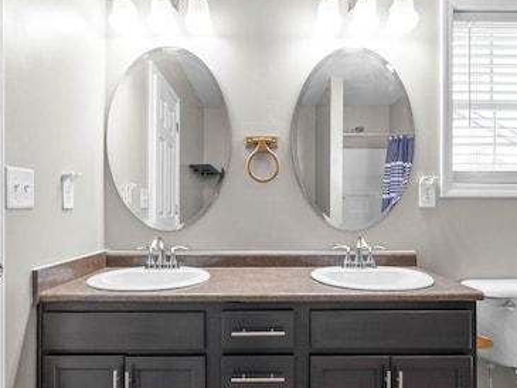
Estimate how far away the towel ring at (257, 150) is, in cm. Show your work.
Opposite edges: (263, 135), (263, 183)
True span: about 23.0 cm
Span in the image = 183 - 135 = 48 px
Focal length: about 430 px
Distance = focal length * true span / span in the image = 430 * 23.0 / 48 = 206.0 cm
